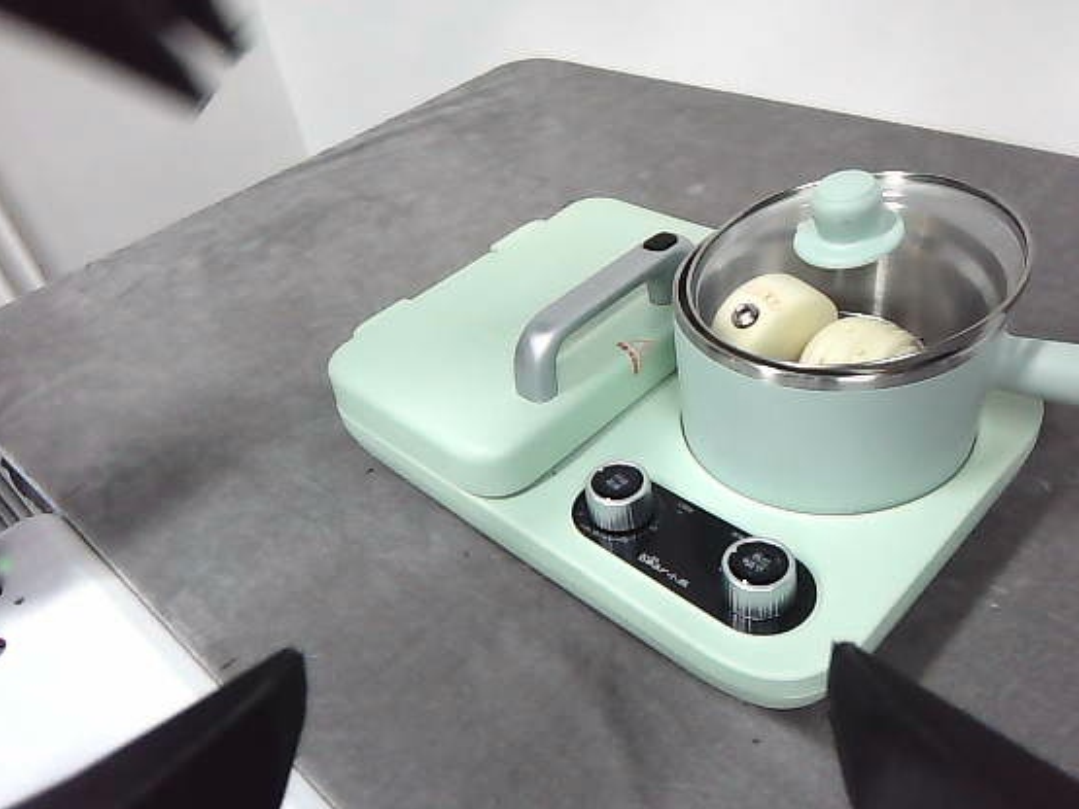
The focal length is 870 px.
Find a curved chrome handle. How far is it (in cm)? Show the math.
Pixel: (582, 317)
Edges: (515, 379), (687, 239)
Span in the image = √((687 - 515)² + (379 - 239)²) = 222 px
Real span ≈ 13.0 cm
Depth = focal length · real span / span in the image = 870 · 13.0 / 222 = 50.9 cm
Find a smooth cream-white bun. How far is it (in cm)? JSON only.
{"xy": [772, 314], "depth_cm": 44.3}
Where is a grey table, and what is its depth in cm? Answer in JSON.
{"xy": [257, 351], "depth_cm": 71.3}
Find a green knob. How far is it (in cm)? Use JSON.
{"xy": [846, 212], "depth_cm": 38.4}
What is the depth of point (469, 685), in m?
0.452
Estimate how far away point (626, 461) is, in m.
0.450
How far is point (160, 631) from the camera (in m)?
0.509
